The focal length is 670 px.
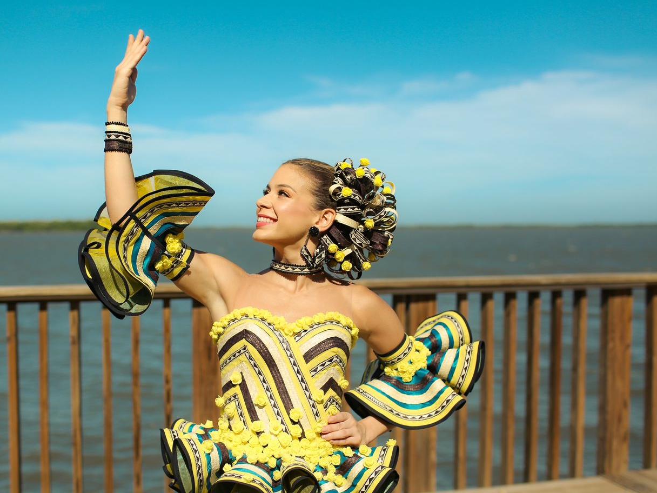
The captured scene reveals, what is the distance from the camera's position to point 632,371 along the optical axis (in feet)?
28.2

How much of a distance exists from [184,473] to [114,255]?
0.53m

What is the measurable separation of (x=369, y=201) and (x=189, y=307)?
14.6 m

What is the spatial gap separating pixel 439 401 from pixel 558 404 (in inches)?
64.2

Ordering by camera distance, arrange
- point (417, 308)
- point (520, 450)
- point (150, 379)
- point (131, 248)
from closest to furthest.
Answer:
point (131, 248) → point (417, 308) → point (520, 450) → point (150, 379)

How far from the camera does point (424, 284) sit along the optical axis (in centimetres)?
287

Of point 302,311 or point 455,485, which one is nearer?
point 302,311

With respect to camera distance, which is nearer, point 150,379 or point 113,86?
point 113,86

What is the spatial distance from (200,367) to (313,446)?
4.06 feet

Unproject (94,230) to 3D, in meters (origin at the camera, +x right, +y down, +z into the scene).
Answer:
(-0.58, -0.04, 1.65)

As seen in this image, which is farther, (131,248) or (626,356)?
(626,356)

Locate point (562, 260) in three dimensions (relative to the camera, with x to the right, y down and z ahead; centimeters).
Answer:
(1487, 88, 4358)

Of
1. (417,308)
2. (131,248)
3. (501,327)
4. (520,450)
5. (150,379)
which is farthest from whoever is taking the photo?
(501,327)

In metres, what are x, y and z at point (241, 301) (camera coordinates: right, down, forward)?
(-0.22, 0.14, 1.69)

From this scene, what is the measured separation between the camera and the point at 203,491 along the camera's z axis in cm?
152

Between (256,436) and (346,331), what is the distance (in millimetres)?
340

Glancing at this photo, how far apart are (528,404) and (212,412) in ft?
4.85

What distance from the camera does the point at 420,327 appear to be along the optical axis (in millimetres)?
1919

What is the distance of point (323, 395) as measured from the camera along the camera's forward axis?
1627 mm

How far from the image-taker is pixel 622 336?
10.4ft

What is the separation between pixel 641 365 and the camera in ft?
27.5

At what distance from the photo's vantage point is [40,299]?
2558 mm

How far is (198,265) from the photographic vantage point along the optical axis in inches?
66.8
